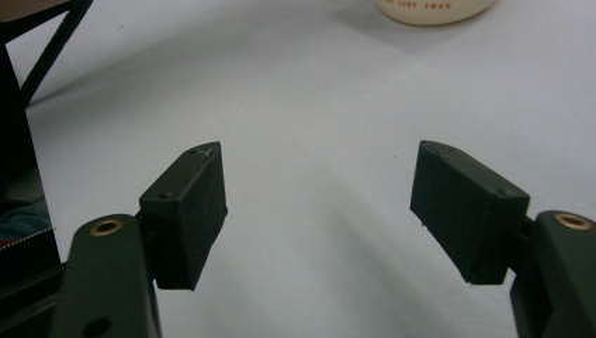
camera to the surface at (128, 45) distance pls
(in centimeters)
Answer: 34.4 centimeters.
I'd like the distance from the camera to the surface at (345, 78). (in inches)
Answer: 8.9 inches.
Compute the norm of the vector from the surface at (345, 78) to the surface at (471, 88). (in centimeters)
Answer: 8.4 centimeters.
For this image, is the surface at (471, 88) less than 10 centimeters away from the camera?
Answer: No.
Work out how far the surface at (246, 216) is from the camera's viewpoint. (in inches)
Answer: 6.9 inches.
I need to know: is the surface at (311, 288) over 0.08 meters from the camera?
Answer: Yes.
